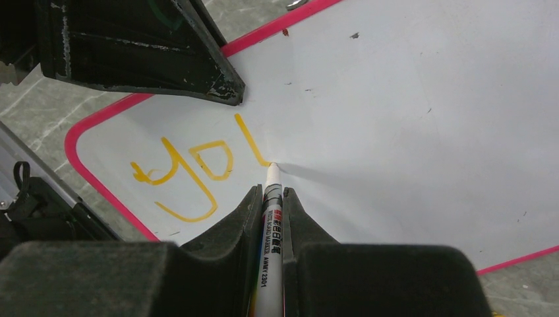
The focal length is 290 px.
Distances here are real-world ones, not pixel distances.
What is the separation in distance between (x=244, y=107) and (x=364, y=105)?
75mm

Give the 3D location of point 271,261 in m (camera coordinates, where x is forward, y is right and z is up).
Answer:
(0.095, -0.004, -0.035)

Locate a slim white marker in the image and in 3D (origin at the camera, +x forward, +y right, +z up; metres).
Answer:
(271, 224), at (0.115, -0.005, -0.027)

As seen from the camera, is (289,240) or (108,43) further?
(108,43)

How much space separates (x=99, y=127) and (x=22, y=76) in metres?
0.066

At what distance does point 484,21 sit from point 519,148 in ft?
0.318

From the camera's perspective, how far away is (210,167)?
193 millimetres

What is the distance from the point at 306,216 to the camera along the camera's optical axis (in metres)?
0.101

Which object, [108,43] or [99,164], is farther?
[99,164]

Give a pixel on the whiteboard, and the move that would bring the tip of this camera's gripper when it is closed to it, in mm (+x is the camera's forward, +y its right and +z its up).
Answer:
(409, 132), offset (41, 89, 35)

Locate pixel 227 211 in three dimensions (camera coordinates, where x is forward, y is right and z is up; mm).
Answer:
(212, -43, -40)

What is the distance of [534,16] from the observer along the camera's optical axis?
0.521 ft

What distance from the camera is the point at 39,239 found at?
34.3 centimetres

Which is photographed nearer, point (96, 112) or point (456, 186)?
point (96, 112)

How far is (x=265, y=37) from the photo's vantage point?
151 mm

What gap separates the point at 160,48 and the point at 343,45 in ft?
0.310

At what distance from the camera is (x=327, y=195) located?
0.211m

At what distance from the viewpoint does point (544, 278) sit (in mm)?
278

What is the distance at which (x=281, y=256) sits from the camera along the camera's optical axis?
3.88 inches
